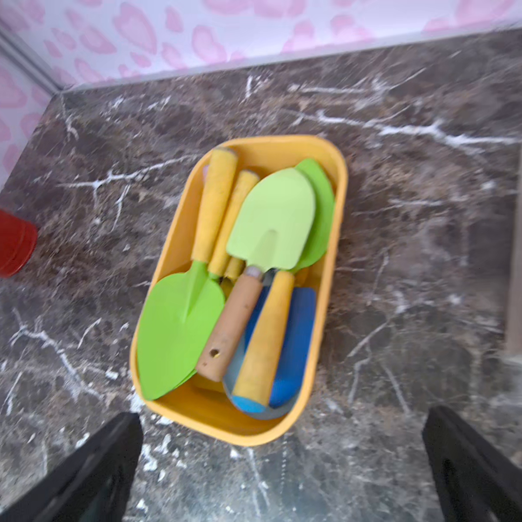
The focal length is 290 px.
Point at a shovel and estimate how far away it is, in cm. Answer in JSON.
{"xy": [274, 222], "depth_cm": 27.3}
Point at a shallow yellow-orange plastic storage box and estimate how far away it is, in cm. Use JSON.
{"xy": [199, 406], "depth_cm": 24.6}
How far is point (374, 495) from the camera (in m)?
0.22
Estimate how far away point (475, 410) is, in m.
0.22
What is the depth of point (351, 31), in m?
0.39
